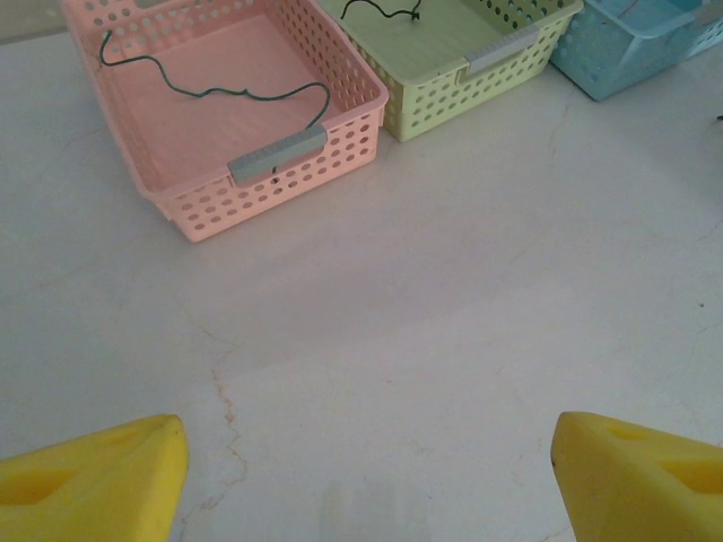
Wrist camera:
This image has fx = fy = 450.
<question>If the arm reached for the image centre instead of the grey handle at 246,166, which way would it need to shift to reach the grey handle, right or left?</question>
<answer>left</answer>
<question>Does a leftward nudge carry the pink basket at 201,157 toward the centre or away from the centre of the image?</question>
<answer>away from the centre</answer>
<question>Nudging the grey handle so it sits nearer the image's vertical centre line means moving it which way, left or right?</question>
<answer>right</answer>
